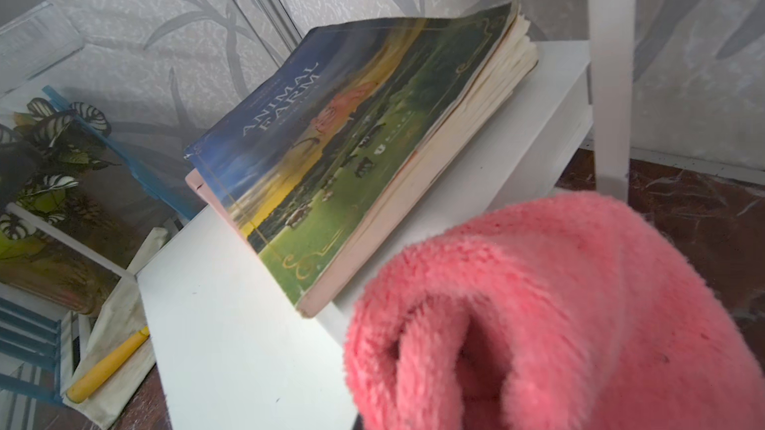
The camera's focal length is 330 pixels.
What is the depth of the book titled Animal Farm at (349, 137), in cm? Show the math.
Real size ≈ 15.5 cm
Endpoints: (244, 237), (484, 10)
Apparent size = sqrt((484 - 244)^2 + (237 - 10)^2) = 330 px
Depth = focal length * real size / apparent size = 330 * 15.5 / 330 = 15.5 cm
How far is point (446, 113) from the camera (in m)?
0.139
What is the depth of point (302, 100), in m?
0.215
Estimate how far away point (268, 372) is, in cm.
16.1
